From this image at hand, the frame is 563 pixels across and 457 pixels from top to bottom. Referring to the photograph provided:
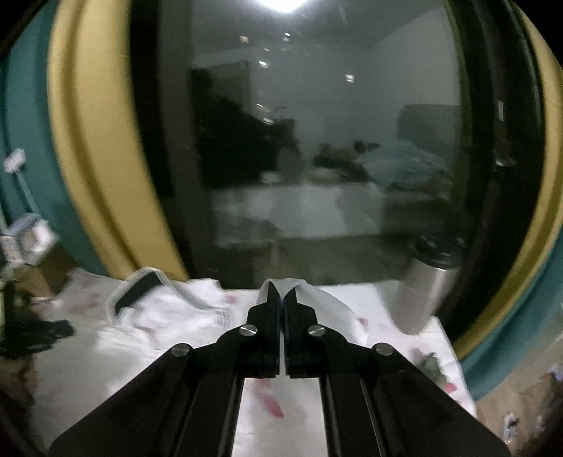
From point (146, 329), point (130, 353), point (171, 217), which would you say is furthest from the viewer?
point (171, 217)

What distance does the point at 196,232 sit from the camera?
0.457 meters

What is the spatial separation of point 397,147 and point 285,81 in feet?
1.062

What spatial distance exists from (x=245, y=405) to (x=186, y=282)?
0.297 metres

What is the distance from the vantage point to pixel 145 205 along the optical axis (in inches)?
12.62

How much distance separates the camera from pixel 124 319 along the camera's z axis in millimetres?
334

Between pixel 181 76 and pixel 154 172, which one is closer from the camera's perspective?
pixel 181 76

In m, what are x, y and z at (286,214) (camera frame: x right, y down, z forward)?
(0.018, -0.048, 0.541)

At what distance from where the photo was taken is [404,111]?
1.374ft

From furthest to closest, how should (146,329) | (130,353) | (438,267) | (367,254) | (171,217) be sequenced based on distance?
(367,254), (171,217), (146,329), (130,353), (438,267)

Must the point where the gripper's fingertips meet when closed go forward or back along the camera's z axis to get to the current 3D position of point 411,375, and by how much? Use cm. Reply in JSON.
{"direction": "back", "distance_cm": 8.0}

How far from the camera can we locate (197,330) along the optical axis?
1.149 feet

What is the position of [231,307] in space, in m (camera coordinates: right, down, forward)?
(-0.093, 0.145, 0.399)

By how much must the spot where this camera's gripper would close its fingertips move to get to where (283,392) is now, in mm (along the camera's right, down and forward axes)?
(5, 187, 116)

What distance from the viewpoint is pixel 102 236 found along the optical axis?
0.365m

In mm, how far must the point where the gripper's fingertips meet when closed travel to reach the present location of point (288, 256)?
478

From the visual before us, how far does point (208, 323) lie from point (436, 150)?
0.725 metres

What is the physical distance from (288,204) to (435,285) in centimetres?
37.7

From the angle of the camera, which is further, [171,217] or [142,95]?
[171,217]

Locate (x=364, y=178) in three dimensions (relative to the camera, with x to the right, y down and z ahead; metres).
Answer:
(0.216, -0.140, 0.513)

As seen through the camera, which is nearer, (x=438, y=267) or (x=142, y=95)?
(x=438, y=267)

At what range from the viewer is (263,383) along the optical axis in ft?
0.851

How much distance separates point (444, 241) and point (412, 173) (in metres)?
0.346

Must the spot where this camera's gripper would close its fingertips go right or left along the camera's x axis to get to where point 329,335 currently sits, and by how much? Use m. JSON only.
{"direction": "right", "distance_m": 0.018}

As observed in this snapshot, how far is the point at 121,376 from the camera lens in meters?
0.236

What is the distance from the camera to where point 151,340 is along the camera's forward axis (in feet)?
1.003

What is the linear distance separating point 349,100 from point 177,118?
1.210 feet
